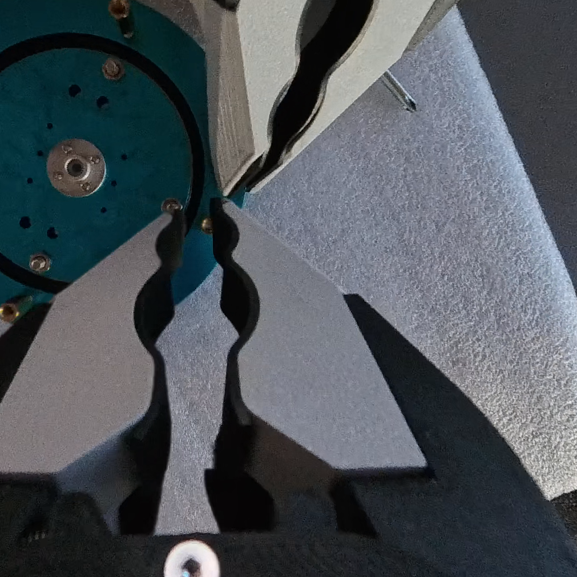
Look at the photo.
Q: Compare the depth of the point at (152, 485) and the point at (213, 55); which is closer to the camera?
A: point at (213, 55)
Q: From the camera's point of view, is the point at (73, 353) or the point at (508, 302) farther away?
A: point at (508, 302)
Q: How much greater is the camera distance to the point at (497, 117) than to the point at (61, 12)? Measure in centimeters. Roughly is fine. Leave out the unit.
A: 7
